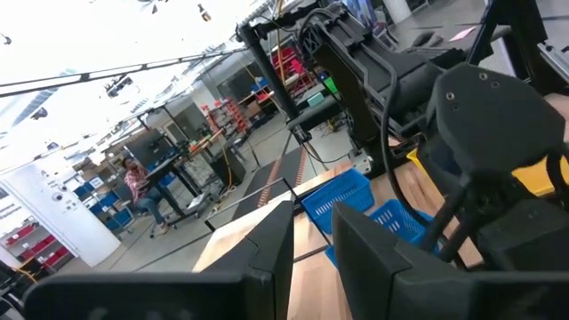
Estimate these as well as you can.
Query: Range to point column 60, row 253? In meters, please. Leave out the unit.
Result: 4.36
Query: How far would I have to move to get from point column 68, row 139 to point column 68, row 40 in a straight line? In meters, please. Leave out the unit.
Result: 1.61
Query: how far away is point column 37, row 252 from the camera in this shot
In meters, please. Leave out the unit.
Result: 4.20
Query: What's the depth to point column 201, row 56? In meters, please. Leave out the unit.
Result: 4.85
